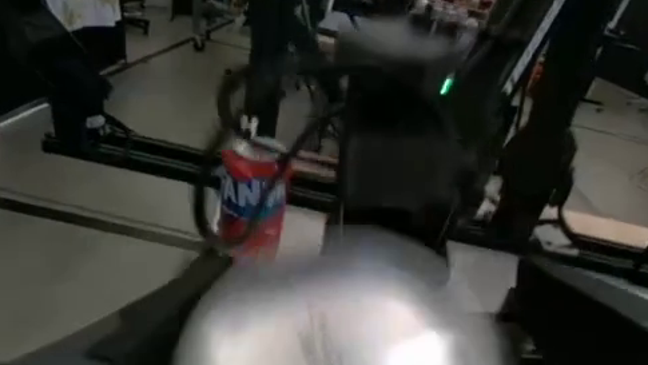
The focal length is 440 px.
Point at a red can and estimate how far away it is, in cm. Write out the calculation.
Location: (249, 173)
Opposite edges: (221, 195), (285, 199)
Size in the image = sqrt((285 - 221)**2 + (199 - 195)**2) = 64 px
Actual size ~ 6.1 cm
Distance = focal length * actual size / size in the image = 440 * 6.1 / 64 = 41.9 cm
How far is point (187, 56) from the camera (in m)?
3.684
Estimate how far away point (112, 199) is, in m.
0.493
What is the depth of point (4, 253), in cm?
136.5
